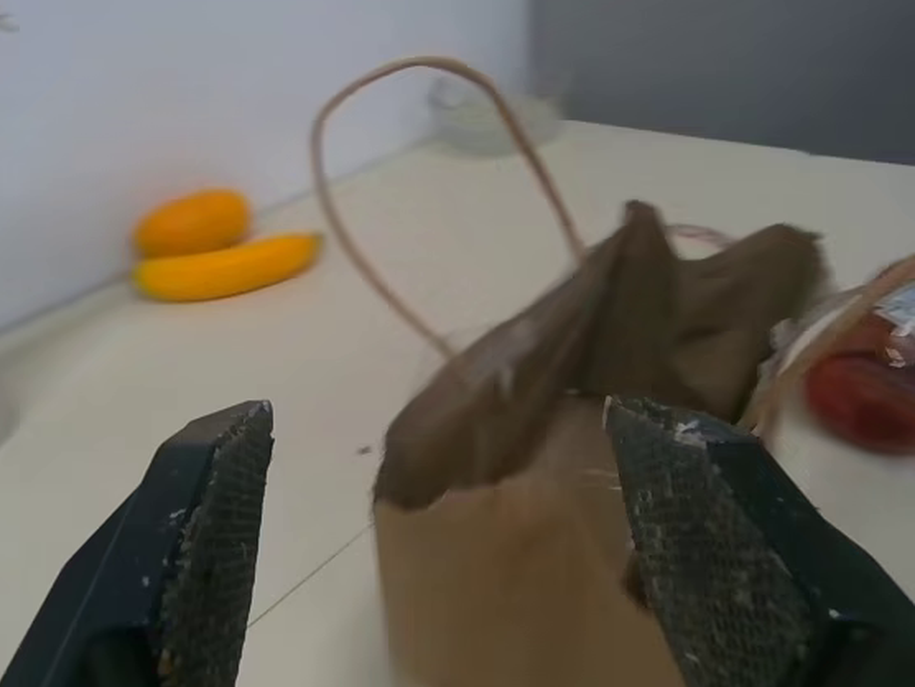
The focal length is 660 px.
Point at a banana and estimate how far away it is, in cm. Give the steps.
Position in the image: (254, 266)
Edge pixels: (136, 287), (316, 254)
Size in pixels = sqrt((316 - 136)^2 + (287 - 254)^2) = 183 px
Actual size ≈ 16.6 cm
Distance = focal length * actual size / size in pixels = 660 * 16.6 / 183 = 59.9 cm
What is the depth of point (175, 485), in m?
0.072
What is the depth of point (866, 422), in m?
0.339
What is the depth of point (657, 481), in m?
0.087
